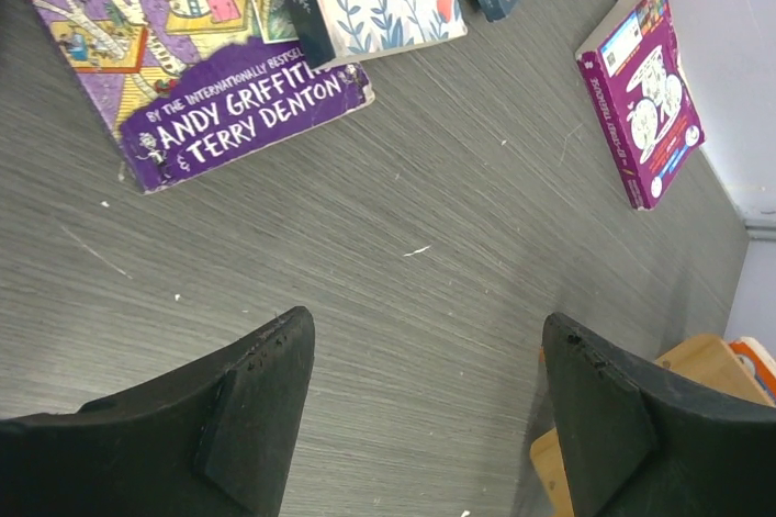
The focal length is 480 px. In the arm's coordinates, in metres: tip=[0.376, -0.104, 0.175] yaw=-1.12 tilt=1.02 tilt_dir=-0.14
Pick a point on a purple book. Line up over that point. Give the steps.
Purple book: at (627, 56)
Where the gripper would land: (241, 274)
Error right in the picture ~ 0.356 m
Error up in the picture ~ 0.188 m
Picture right, in the arm's axes = (cos(yaw), sin(yaw)) = (cos(-1.12), sin(-1.12)) = (0.436, -0.900)
Picture up, in the arm's axes = (-sin(yaw), cos(yaw)) = (0.900, 0.436)
Move = error right * picture right + error up * picture up = 0.356 * (0.436, -0.900) + 0.188 * (0.900, 0.436) = (0.324, -0.238) m
Target = tip + move = (0.376, -0.104) + (0.324, -0.238) = (0.700, -0.342) m
Distance to move = sqrt(0.324**2 + (-0.238)**2) = 0.402 m
Lined up to begin with (within 0.02 m)? 0.402 >= 0.02, so no
